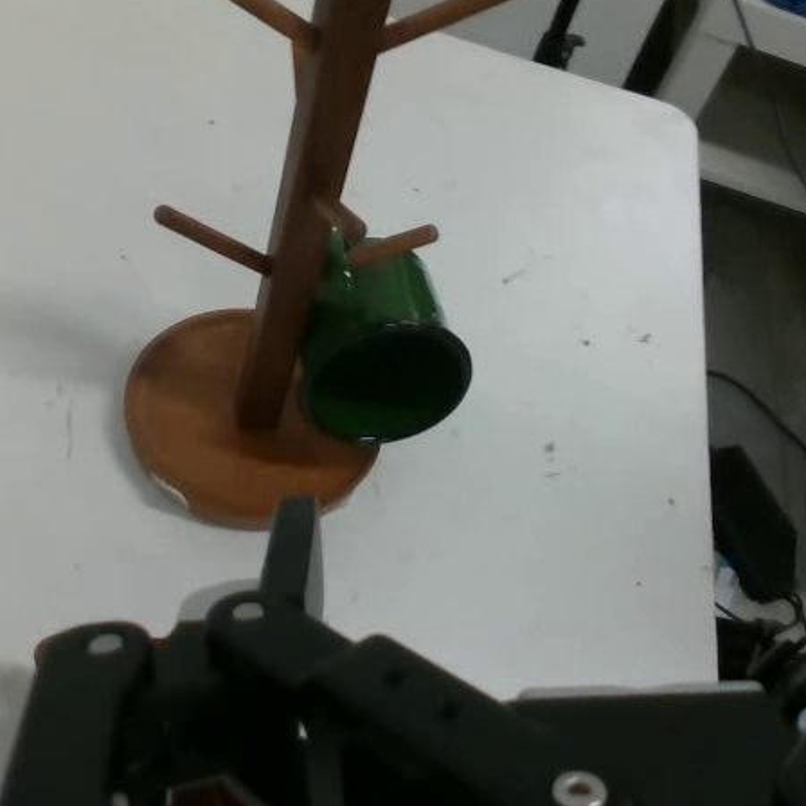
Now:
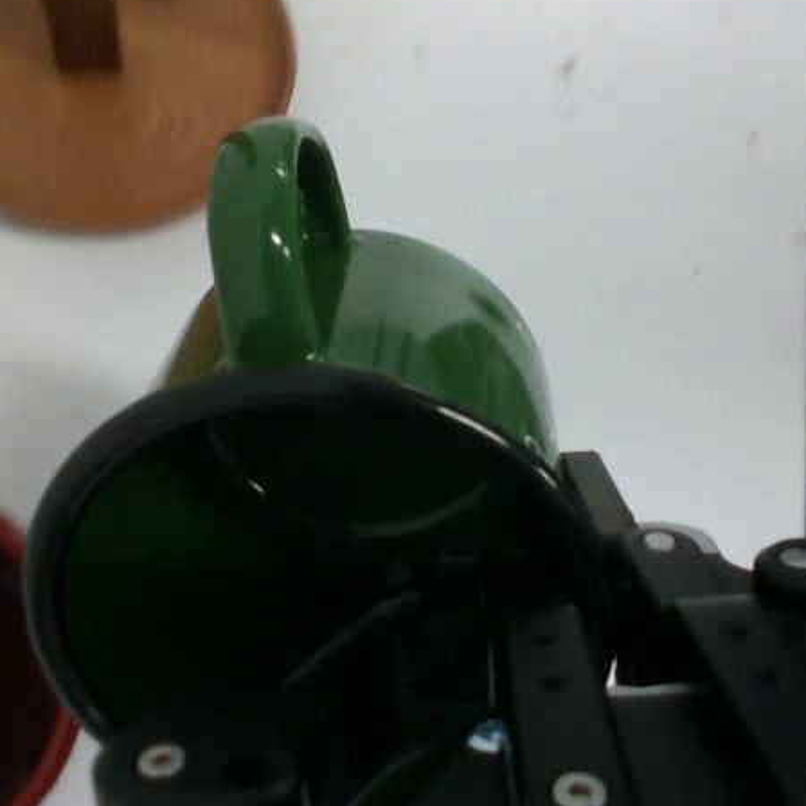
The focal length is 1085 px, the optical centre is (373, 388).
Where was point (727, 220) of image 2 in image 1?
[659, 552]
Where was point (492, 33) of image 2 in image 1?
[501, 425]
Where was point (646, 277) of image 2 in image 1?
[607, 585]
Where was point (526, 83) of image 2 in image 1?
[523, 457]
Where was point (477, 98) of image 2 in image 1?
[492, 463]
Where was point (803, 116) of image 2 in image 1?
[705, 491]
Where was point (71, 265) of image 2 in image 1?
[233, 546]
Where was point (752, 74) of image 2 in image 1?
[670, 463]
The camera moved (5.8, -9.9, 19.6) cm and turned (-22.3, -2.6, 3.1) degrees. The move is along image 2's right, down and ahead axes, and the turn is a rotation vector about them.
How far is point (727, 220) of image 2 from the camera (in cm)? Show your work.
In image 1: (659, 552)
Lens distortion: small
Corrected for the turn = (659, 552) rotated by (22.3, 2.6, -3.1) degrees = (716, 105)
Shift in y = 105 - 220 = -115 px
Pixels from centre = 105 - 388 = -283 px
Depth = (focal length * move down - pixels from centre * move ahead) / shift = (1085 * (-9.9) - (-283) * 19.6) / (-115) = (-10741.5 - (-5546.8)) / (-115) = -5194.7 / (-115) = 45.2 cm
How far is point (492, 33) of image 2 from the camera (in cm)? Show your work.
In image 1: (501, 425)
Lens distortion: small
Corrected for the turn = (501, 425) rotated by (22.3, 2.6, -3.1) degrees = (552, -25)
Shift in x = 552 - 492 = 60 px
Pixels from centre = 552 - 373 = 179 px
Depth = (focal length * move right - pixels from centre * move ahead) / shift = (1085 * 5.8 - 179 * 19.6) / 60 = (6293 - 3508.4) / 60 = 2784.6 / 60 = 46.4 cm
